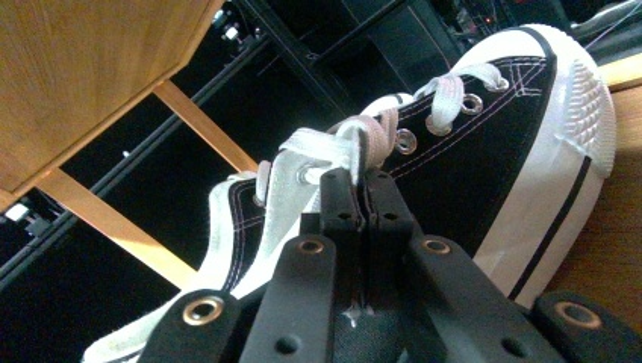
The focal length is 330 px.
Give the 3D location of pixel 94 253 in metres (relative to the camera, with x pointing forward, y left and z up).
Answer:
(0.976, 0.674, -0.213)

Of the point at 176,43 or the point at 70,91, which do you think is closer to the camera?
the point at 70,91

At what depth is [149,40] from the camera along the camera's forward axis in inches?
9.17

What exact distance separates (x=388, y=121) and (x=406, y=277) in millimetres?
75

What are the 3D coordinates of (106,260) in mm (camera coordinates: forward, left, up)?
(992, 647, -239)

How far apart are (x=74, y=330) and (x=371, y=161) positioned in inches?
46.71

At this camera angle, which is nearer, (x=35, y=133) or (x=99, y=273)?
(x=35, y=133)

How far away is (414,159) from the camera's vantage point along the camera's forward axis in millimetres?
141

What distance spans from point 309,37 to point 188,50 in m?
1.191

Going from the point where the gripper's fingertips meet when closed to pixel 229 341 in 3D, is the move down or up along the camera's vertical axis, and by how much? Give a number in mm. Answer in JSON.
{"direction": "down", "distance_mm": 17}

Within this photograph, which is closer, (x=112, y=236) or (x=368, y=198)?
(x=368, y=198)

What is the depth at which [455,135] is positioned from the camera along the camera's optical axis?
0.143 m

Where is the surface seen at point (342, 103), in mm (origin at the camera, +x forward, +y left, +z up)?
(1479, -105, 355)

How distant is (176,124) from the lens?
1102mm

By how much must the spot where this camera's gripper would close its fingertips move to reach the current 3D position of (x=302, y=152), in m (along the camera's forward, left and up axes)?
(0.016, 0.016, 0.020)

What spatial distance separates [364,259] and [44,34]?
17.2 centimetres

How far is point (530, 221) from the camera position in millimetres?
126

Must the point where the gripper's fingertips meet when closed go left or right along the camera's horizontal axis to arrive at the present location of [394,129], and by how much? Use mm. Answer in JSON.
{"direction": "right", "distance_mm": 23}

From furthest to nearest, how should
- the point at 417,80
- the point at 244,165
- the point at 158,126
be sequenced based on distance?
1. the point at 417,80
2. the point at 158,126
3. the point at 244,165

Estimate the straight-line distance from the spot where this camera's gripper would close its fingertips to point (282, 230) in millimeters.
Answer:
38

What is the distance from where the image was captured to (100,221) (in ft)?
0.989

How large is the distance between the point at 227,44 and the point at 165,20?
1186 millimetres

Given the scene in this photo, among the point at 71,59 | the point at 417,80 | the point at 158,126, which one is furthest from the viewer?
the point at 417,80

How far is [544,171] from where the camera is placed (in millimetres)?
134

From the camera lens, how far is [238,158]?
1.272 feet

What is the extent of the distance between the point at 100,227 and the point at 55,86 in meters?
0.158

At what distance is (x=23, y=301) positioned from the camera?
89.0 centimetres
